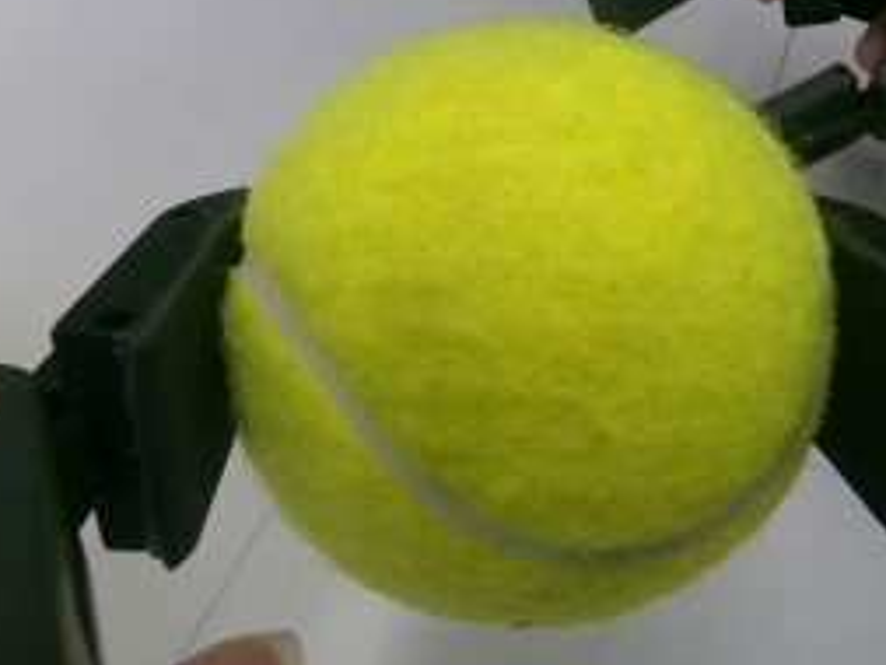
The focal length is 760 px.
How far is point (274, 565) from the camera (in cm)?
19.4
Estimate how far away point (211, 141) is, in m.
0.28
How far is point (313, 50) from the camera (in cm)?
31.2
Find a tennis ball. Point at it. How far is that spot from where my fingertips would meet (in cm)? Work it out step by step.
Where the fingertips would meet: at (495, 275), depth ≈ 10.8 cm
Tennis ball: at (530, 285), depth ≈ 7.1 cm
Ahead = object depth - fingertip depth = 7.1 - 10.8 = -3.7 cm
Right of the fingertips ≈ 0.2 cm
Down from the fingertips ≈ 0.3 cm
Distance = √(ahead² + right² + down²) = √((-3.7)² + 0.2² + 0.3²) = 3.7 cm
